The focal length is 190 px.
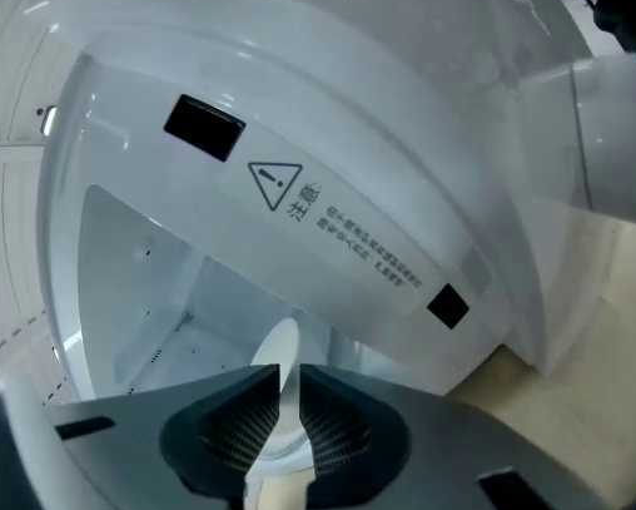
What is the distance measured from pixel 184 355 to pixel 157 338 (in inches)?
2.53

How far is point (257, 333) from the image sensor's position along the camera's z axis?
376mm

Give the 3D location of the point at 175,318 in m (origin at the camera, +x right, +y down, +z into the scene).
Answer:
(-0.285, 0.127, 0.307)

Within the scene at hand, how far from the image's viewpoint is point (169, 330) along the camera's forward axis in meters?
0.283

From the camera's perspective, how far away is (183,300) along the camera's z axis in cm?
32.9

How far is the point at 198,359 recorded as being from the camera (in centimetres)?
29.4

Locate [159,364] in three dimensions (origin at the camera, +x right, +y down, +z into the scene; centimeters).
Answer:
(-26.0, 18.1, 22.1)

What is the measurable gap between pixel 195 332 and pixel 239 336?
9.7 centimetres

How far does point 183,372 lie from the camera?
24.7cm

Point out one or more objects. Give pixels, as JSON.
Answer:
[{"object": "bowl", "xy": [277, 357]}]

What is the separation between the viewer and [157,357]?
8.88 inches

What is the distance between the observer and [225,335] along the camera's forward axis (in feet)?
1.208

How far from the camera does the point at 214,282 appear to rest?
1.126 feet
